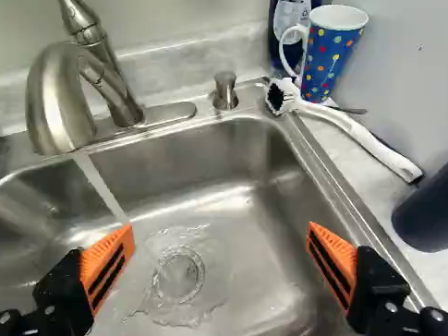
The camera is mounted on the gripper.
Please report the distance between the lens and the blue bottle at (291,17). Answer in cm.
40.2 cm
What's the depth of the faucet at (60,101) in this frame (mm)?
172 mm
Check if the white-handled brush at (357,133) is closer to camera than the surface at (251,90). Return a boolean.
true
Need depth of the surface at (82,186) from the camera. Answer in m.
0.428 m
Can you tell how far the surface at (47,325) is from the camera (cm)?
9.1 cm
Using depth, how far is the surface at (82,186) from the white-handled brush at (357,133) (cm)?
51.9 cm
